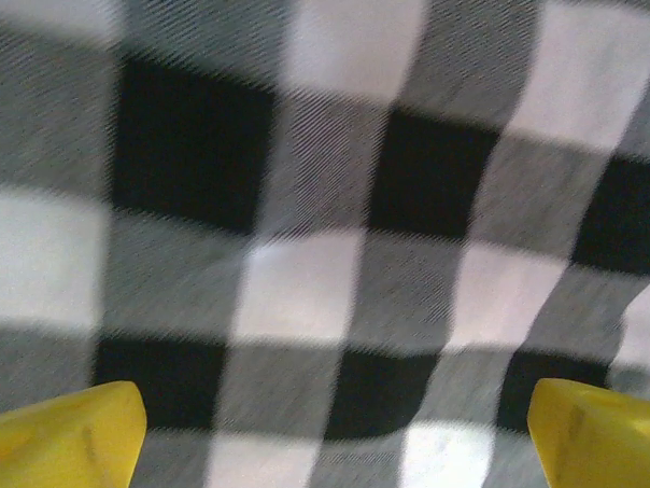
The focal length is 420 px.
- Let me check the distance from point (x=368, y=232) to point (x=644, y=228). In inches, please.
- approx. 4.4in
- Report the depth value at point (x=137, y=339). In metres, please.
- approx. 0.129m
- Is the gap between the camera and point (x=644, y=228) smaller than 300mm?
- yes
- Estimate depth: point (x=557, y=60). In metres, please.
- approx. 0.132m
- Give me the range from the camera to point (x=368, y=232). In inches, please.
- approx. 5.3in
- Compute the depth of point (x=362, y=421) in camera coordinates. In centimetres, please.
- approx. 16.0cm
